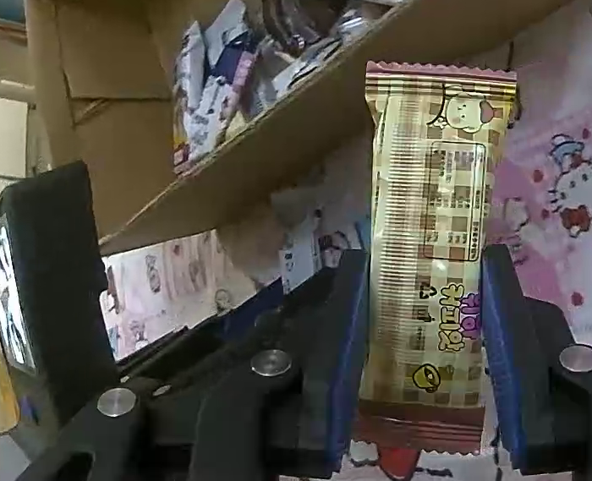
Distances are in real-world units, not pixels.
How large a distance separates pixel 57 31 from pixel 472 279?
0.308m

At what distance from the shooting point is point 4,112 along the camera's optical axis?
2542 millimetres

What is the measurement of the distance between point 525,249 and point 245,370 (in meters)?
0.138

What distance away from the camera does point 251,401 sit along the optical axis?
77mm

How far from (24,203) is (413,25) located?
0.391 feet

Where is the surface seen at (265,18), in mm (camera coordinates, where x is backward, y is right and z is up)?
(-252, -19, 112)

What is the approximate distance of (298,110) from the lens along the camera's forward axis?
6.53 inches

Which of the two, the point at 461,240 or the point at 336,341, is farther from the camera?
the point at 461,240

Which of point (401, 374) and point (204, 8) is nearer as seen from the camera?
point (401, 374)

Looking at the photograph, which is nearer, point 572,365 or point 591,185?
point 572,365

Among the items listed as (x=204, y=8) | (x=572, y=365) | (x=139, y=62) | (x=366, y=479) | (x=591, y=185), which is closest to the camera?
(x=572, y=365)

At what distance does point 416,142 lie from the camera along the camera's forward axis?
114 mm

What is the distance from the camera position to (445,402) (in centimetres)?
11.1

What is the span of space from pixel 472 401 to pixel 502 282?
3.1 cm

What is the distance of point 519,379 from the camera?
0.242 ft

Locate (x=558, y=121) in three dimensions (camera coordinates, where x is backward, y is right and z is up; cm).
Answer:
(-17.4, 9.8, 4.3)

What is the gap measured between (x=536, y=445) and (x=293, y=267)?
0.215m

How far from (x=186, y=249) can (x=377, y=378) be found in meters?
0.260

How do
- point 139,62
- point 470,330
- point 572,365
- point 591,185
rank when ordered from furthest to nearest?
point 139,62, point 591,185, point 470,330, point 572,365

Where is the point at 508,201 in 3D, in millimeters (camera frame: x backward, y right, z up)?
(-190, 82, 14)

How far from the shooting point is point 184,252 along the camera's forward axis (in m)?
0.359

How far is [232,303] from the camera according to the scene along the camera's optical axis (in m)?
0.317

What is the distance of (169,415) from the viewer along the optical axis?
82 mm
